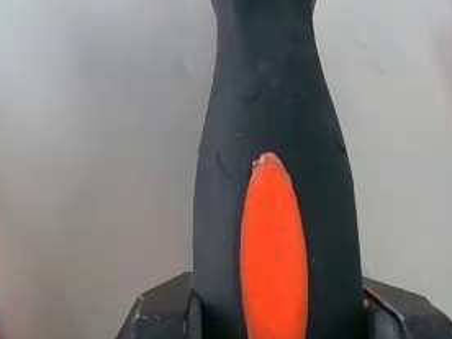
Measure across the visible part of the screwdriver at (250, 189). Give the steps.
Actual size: about 2.0 cm
Edge pixels: (195, 194), (350, 182)
Size in the image = sqrt((350 - 195)^2 + (194 - 182)^2) = 155 px
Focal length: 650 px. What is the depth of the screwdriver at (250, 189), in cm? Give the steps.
Distance from the camera = focal length * actual size / size in the image = 650 * 2.0 / 155 = 8.4 cm
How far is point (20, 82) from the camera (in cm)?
10.9
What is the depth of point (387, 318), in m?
0.077
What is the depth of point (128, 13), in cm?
11.4
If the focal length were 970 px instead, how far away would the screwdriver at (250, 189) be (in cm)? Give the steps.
Distance from the camera = focal length * actual size / size in the image = 970 * 2.0 / 155 = 12.5 cm
